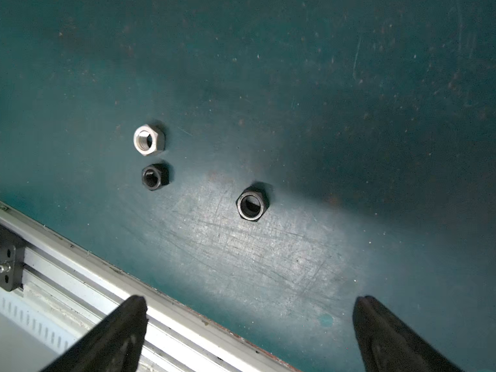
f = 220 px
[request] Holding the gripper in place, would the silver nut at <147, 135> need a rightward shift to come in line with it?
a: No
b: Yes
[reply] b
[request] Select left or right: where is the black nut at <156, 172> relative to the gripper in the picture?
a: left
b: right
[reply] a
